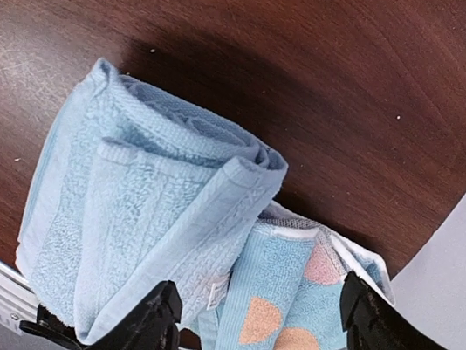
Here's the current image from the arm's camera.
<question>To be placed on the white label, does the light blue terry towel at (151, 188) have to go down or up in the frame?
[1] down
[2] up</question>
<answer>1</answer>
<question>Does moving the gripper forward 4 inches result in the fingertips passing the white label?
[1] No
[2] Yes</question>
<answer>2</answer>
<question>Tell me: right or left, which way does the light blue terry towel at (151, 188) have to move to be centred across the width of the photo?
[1] left
[2] right</question>
<answer>2</answer>
<question>Is the white label positioned to the left of the end effector?
[1] Yes
[2] No</question>
<answer>1</answer>
<question>When the white label is the comparison point, does the light blue terry towel at (151, 188) sit closer to the camera or farther from it?
[1] farther
[2] closer</question>
<answer>2</answer>
